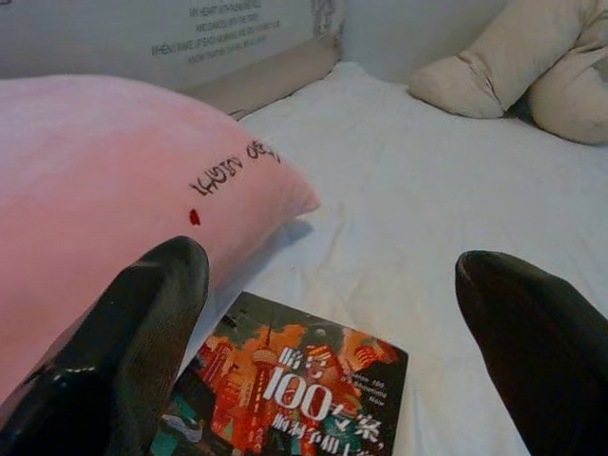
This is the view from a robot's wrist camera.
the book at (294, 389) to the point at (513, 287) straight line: 22.0 cm.
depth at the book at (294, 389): 26.7 cm.
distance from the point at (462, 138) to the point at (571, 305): 79.8 cm.
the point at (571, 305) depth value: 6.9 cm.
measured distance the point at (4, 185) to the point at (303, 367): 21.6 cm.
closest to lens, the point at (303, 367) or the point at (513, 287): The point at (513, 287).
